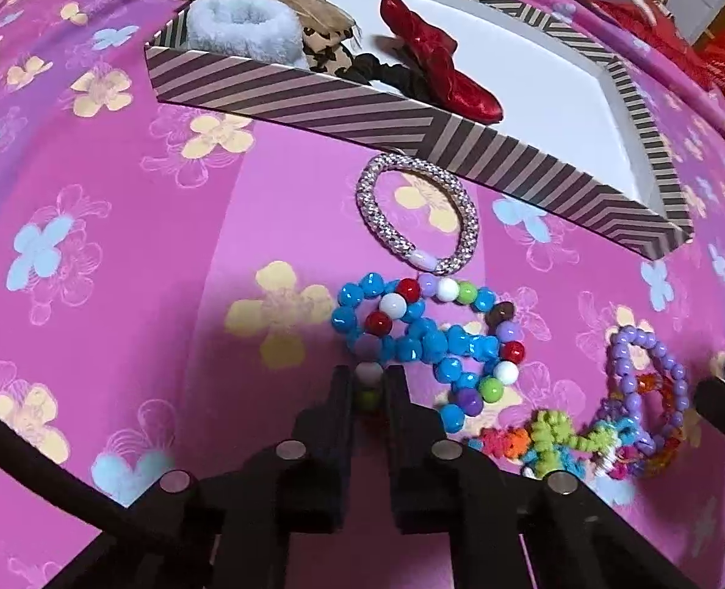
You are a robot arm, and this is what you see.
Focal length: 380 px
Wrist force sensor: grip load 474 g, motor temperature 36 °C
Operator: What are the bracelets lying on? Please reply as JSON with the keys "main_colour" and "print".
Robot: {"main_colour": "pink-purple", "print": "flowers"}
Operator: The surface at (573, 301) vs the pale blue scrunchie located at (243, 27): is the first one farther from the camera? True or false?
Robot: true
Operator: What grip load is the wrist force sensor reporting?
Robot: 474 g
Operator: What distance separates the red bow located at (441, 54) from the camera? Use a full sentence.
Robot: Relative to the camera, the red bow located at (441, 54) sits at a depth of 177 millimetres.
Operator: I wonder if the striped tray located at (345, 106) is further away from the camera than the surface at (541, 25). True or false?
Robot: false
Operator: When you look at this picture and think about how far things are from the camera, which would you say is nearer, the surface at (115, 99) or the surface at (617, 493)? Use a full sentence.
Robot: Looking at the surface at (115, 99) and the surface at (617, 493), the camera sits closer to the surface at (617, 493).
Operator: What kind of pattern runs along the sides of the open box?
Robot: Dark and light stripes
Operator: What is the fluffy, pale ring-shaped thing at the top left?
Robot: It looks like a fluffy scrunchie for tying hair.
